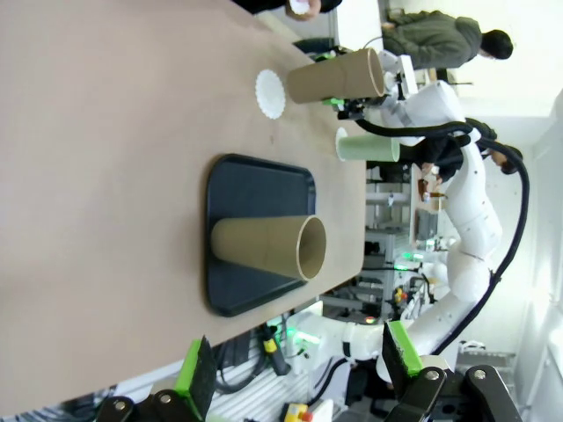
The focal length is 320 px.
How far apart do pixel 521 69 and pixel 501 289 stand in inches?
113.40

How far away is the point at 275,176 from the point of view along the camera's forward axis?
615mm

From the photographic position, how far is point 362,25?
1.094 metres

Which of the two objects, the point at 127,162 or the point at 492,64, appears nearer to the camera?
the point at 127,162

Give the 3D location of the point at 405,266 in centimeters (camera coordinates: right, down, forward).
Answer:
(92.0, 38.0, 226.4)

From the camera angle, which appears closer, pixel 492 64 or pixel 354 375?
pixel 354 375

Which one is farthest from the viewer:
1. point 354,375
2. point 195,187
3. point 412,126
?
point 354,375

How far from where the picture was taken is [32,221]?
9.91 inches

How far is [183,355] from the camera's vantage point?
0.429 meters

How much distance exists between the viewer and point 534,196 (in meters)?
3.347

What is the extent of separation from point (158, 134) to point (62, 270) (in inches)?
8.17

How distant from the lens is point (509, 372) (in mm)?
3382

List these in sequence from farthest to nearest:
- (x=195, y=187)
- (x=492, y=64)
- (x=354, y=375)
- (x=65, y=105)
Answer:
(x=492, y=64) → (x=354, y=375) → (x=195, y=187) → (x=65, y=105)

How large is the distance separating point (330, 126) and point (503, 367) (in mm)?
4710

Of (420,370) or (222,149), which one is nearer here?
(420,370)

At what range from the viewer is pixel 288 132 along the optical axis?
0.650 meters

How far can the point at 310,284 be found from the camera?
76.1cm

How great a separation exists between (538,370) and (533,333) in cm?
55.4

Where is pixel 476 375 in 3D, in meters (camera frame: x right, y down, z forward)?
(0.065, 0.054, 0.084)

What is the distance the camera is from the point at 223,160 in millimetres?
478

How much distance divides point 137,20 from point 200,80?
13.6 cm

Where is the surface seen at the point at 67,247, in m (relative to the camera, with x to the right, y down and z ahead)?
(-0.230, 0.034, 0.287)

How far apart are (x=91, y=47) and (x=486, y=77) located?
3854 millimetres
